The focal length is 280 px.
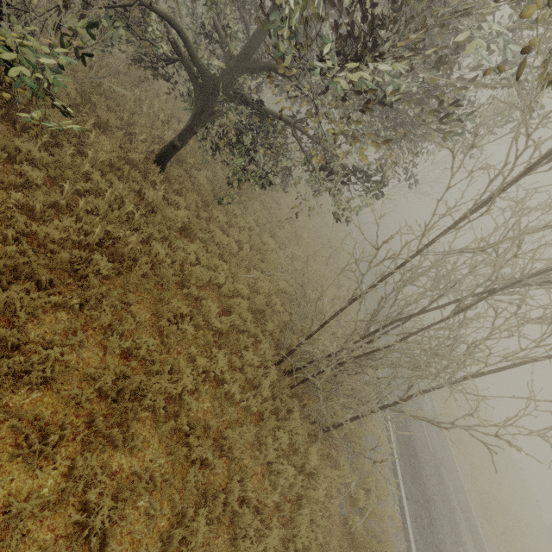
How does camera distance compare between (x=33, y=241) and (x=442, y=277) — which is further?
(x=442, y=277)

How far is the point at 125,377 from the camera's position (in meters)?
5.29

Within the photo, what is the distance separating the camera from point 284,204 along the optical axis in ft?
54.6

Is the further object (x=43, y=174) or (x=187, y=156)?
(x=187, y=156)

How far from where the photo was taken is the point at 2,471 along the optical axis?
362 cm

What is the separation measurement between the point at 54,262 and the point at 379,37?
21.6 feet

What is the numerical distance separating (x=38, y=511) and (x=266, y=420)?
14.9ft

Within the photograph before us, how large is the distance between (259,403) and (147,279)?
423cm

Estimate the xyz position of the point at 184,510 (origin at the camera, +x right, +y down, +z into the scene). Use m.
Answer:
(-1.59, 4.05, 4.77)

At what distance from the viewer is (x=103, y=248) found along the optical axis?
6195 millimetres

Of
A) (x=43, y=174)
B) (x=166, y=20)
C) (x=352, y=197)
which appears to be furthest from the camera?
(x=352, y=197)

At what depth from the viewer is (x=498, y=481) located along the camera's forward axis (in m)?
19.8

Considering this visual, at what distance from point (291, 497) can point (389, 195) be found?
8.69m

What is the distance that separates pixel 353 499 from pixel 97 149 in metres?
12.0

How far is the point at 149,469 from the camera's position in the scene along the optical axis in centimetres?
471

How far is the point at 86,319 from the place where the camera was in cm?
529

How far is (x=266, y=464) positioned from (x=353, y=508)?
10.5ft

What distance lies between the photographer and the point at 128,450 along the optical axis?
4.74m

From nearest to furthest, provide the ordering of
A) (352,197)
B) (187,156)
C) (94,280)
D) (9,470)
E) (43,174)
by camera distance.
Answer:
(9,470), (94,280), (43,174), (352,197), (187,156)

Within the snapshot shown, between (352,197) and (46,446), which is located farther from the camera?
(352,197)

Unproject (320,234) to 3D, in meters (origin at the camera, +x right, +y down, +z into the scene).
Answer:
(3.11, -2.93, 19.31)

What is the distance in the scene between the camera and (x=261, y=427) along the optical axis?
690cm
